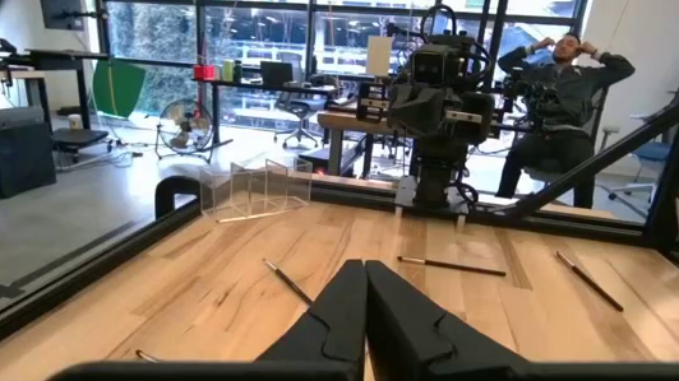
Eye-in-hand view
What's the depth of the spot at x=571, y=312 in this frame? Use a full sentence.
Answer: The image puts the spot at x=571, y=312 at a depth of 0.47 m.
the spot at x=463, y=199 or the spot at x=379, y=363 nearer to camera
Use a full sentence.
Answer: Between the spot at x=463, y=199 and the spot at x=379, y=363, the one closer to the camera is the spot at x=379, y=363.
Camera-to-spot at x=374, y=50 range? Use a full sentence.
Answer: Measured from the camera, the spot at x=374, y=50 is 2.82 m away.
